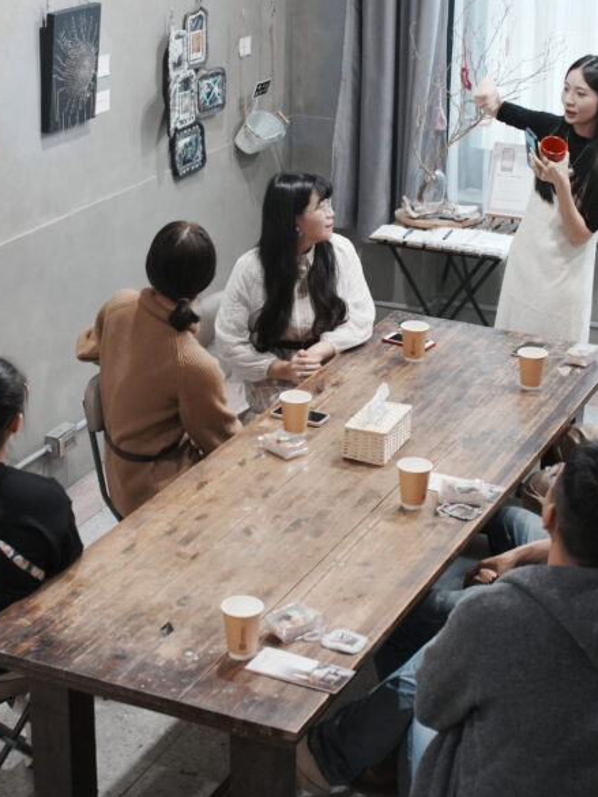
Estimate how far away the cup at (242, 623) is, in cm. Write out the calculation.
Edges: (242, 594), (242, 661)
True size ≈ 13.8 cm
Size in pixels = 661 - 594 = 67 px
Focal length ≈ 1590 px
Depth = focal length · true size / size in pixels = 1590 · 13.8 / 67 = 327.5 cm
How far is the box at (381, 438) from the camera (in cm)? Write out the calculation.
Edges: (342, 434), (410, 434)
True size ≈ 18.4 cm
Size in pixels = 410 - 342 = 68 px
Depth = focal length · true size / size in pixels = 1590 · 18.4 / 68 = 430.2 cm
